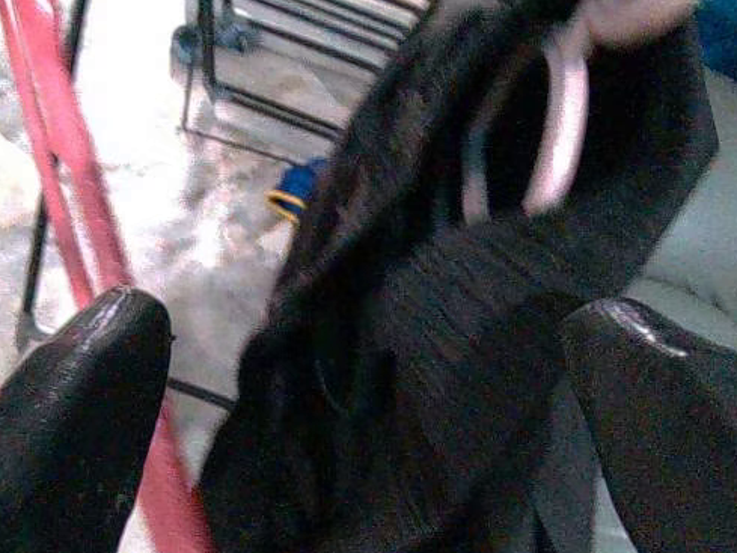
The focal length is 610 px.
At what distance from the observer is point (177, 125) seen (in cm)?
113.5

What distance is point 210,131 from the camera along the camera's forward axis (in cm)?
114.5

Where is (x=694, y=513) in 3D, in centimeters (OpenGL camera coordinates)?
(3.7, -2.7, -7.2)

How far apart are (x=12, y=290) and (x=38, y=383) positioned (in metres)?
0.88

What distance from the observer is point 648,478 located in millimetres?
81

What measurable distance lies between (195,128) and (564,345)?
1.14m

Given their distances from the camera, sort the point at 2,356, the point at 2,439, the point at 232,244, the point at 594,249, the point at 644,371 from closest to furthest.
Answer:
the point at 2,439
the point at 644,371
the point at 594,249
the point at 2,356
the point at 232,244

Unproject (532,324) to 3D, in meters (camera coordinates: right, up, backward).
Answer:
(0.026, -0.008, -0.099)

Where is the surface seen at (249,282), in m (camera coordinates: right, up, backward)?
(-0.189, -0.010, -0.944)

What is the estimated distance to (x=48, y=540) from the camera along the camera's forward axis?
0.195 feet

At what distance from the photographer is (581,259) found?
10.2 centimetres

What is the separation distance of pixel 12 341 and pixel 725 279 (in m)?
0.85

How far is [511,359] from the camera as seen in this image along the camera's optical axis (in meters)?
0.10

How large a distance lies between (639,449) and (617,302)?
24mm

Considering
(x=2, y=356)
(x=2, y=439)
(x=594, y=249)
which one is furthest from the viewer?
(x=2, y=356)

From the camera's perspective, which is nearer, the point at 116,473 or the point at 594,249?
the point at 116,473

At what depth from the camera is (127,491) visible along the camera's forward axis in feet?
0.25

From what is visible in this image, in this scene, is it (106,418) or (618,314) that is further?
(618,314)

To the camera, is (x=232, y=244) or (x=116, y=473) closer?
(x=116, y=473)

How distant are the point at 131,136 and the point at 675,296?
0.91m

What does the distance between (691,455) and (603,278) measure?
1.40 inches

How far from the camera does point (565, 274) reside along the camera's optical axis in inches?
3.93

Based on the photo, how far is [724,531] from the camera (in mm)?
68
